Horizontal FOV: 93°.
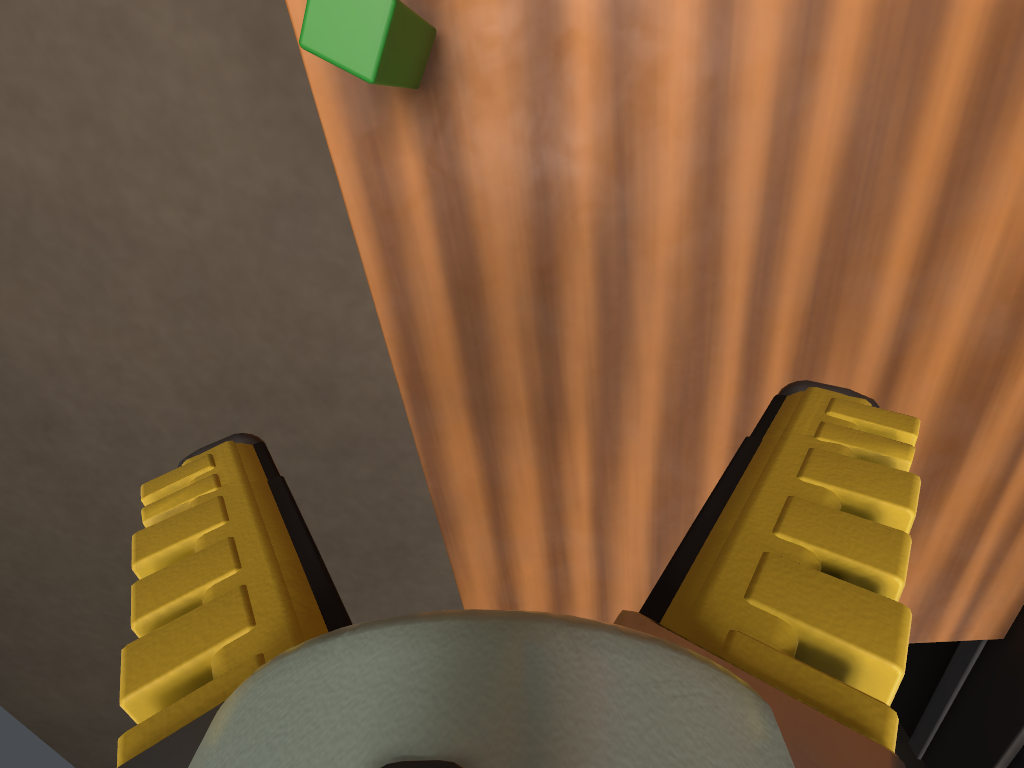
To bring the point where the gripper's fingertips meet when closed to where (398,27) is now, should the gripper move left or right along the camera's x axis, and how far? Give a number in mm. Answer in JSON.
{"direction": "left", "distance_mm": 45}

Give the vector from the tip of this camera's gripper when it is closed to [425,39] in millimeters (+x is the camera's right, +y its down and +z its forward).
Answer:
(-43, -185, 119)

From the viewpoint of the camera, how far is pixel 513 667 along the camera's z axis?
1.53 inches

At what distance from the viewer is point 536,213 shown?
29.7cm

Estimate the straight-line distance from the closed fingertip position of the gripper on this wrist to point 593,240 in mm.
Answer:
221

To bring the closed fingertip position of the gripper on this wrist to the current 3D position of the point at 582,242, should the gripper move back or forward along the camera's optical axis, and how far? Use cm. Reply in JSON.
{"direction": "forward", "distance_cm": 18.8}

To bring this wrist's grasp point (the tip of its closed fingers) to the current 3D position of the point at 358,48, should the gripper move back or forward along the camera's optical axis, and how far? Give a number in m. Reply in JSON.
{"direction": "forward", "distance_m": 0.066}

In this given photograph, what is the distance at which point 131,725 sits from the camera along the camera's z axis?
239.7 centimetres

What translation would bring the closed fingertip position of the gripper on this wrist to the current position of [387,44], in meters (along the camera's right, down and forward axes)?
(-0.048, -0.148, 0.069)

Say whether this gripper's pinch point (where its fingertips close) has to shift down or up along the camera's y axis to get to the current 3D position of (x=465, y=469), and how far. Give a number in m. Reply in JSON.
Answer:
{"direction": "down", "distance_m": 0.051}

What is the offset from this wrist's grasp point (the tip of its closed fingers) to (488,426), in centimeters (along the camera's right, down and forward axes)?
(-1.9, 1.4, 26.0)

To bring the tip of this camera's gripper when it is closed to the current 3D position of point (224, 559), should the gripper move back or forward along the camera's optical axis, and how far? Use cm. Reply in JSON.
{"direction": "back", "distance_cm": 4.0}

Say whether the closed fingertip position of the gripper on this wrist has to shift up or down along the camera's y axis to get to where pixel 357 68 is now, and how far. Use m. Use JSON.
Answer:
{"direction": "up", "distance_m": 0.139}

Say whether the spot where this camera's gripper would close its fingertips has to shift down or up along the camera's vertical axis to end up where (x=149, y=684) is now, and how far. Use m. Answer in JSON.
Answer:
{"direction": "down", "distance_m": 0.019}

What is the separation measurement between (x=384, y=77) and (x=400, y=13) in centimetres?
2.3

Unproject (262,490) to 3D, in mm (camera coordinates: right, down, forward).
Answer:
(-48, 21, 94)

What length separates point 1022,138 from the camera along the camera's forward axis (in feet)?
0.881

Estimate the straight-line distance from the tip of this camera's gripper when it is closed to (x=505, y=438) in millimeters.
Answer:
266

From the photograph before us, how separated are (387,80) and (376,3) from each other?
0.030 m

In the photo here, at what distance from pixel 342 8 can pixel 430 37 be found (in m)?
0.079
